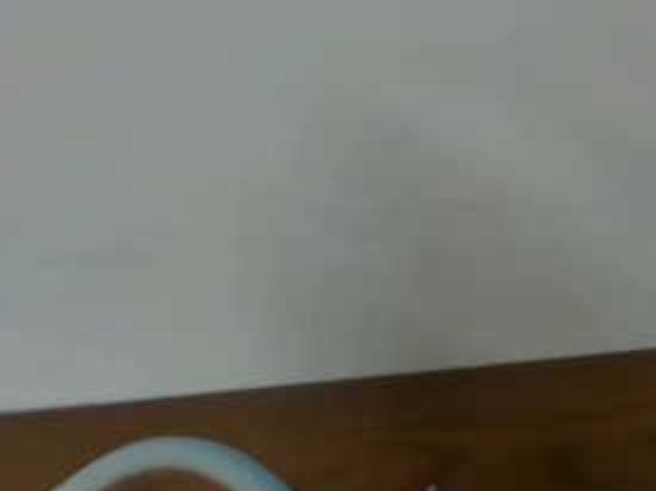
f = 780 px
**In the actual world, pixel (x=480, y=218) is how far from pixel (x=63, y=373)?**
About 28.5 cm.

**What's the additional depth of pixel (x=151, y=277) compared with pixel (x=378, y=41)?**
Around 10.0 cm, I think.

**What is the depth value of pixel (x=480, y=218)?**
Approximately 43.5 cm.

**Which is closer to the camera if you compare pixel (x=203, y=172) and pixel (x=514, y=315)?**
Pixel (x=203, y=172) is closest.

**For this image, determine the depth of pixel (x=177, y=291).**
Maybe 46.3 cm.

